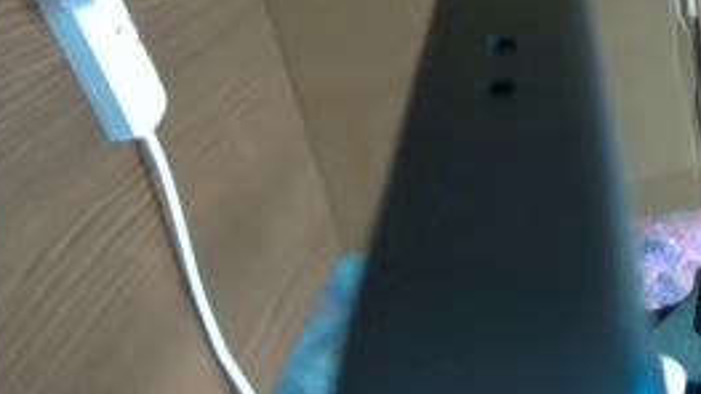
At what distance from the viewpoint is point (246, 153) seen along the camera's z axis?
853 millimetres

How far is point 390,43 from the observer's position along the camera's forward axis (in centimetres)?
93.9

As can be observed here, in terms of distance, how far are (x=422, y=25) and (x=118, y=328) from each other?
0.47m

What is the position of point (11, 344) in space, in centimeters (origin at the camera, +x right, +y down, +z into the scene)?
(-19.4, 8.7, 53.5)

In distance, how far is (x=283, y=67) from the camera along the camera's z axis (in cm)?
96.6

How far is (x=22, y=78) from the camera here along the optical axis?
58.2cm

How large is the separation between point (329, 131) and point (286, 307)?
225 millimetres

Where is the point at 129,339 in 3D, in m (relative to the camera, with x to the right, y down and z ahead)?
(-0.153, 0.102, 0.640)

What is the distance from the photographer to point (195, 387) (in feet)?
2.33

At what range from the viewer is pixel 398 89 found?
959 millimetres

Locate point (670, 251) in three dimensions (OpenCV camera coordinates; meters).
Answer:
(0.372, 0.064, 0.965)

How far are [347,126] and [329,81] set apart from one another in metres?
0.06

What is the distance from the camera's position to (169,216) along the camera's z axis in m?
0.71

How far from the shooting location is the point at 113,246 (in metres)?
0.64

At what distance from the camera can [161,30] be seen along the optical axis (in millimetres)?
744
